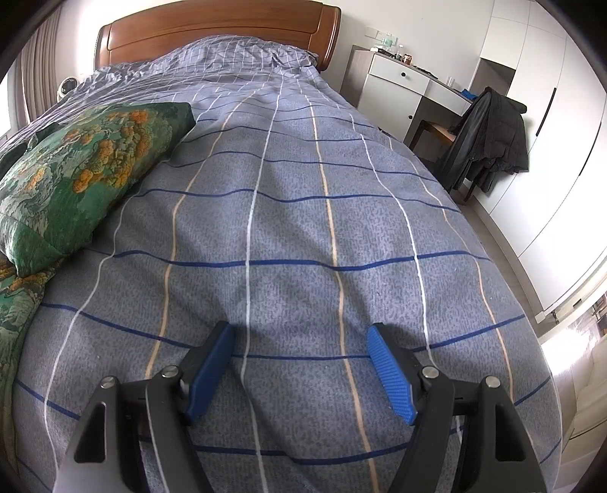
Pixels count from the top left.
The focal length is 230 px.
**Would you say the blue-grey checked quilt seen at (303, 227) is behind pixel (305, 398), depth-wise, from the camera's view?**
Yep.

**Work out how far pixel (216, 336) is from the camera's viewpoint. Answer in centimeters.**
8.4 centimeters.

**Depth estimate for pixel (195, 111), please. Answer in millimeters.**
242 millimeters.

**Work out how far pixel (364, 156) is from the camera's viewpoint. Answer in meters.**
0.198 meters.

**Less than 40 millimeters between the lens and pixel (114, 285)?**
Nope.

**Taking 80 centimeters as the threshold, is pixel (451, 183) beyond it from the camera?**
Yep.

